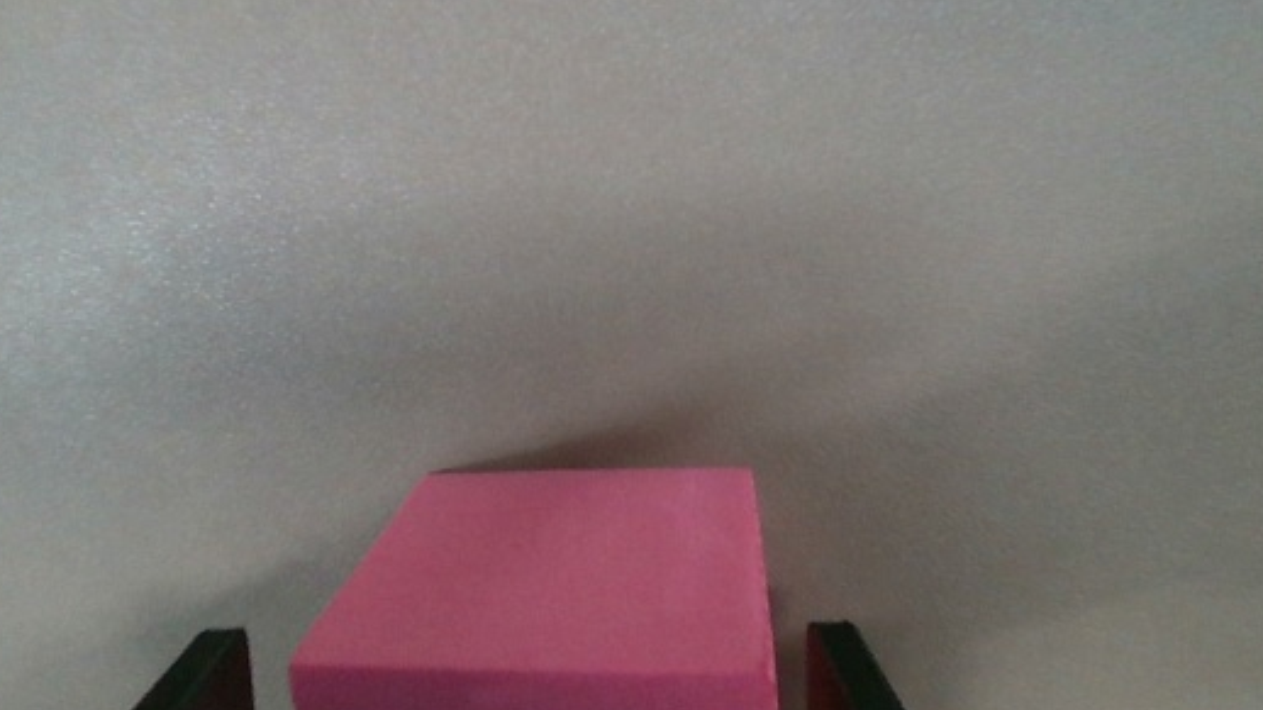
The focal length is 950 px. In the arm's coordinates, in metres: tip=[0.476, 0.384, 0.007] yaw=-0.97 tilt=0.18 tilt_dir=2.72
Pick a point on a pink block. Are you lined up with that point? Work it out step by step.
Pink block: at (535, 684)
Going straight down, the gripper lands at: (531, 640)
Error right in the picture ≈ 0.011 m
Error up in the picture ≈ 0.026 m (as if seen from straight overhead; perspective puts the point's pixel below the landing spot)
Picture right, in the arm's axes = (cos(yaw), sin(yaw)) = (cos(-0.97), sin(-0.97)) = (0.565, -0.825)
Picture up, in the arm's axes = (-sin(yaw), cos(yaw)) = (0.825, 0.565)
Move = error right × picture right + error up × picture up = 0.011 × (0.565, -0.825) + 0.026 × (0.825, 0.565) = (0.028, 0.006) m
New position = tip + move = (0.476, 0.384) + (0.028, 0.006) = (0.504, 0.390) m
Length of the move = √(0.028² + 0.006²) = 0.029 m
Lined up (within 0.02 m)? 0.029 ≥ 0.02, so no
